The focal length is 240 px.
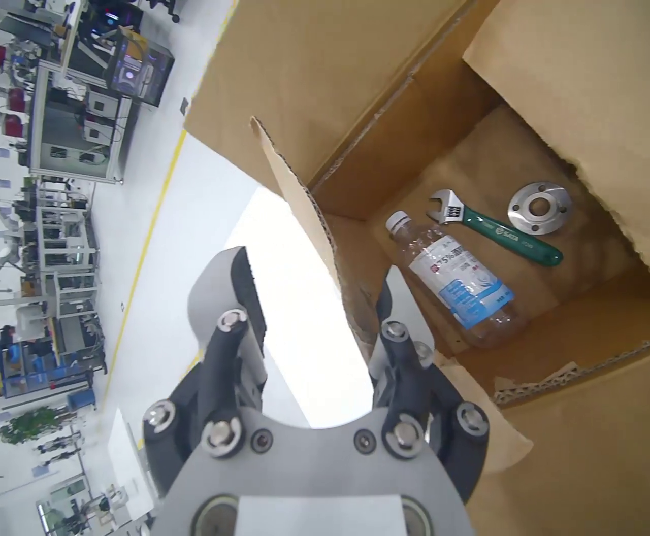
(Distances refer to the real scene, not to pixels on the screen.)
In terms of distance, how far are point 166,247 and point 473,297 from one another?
8.272 feet

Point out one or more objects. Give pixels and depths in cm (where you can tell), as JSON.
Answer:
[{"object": "green-handled wrench", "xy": [495, 231], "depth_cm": 27.5}, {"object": "clear bottle", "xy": [458, 278]}, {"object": "round metal flange", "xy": [540, 207], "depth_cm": 24.9}]

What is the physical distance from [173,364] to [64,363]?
11.472 feet

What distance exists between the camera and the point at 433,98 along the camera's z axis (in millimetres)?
213

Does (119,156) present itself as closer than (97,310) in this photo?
Yes

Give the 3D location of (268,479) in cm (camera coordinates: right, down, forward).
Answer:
(-1.1, 4.7, 5.2)

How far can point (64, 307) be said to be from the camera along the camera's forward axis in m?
3.926

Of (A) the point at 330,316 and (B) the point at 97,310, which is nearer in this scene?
(A) the point at 330,316

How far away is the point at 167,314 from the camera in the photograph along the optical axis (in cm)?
230.1

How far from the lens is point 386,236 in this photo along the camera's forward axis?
0.359m

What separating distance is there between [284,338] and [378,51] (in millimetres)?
465

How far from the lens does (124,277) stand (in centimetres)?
300.4

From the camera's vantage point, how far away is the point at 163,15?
6.818ft

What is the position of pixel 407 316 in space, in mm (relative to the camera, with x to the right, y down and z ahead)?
(38, 20, 101)

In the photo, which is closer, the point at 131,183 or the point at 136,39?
the point at 136,39

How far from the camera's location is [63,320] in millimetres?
3918

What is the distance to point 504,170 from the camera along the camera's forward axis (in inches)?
10.50

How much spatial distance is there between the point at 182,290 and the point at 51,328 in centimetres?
385.8
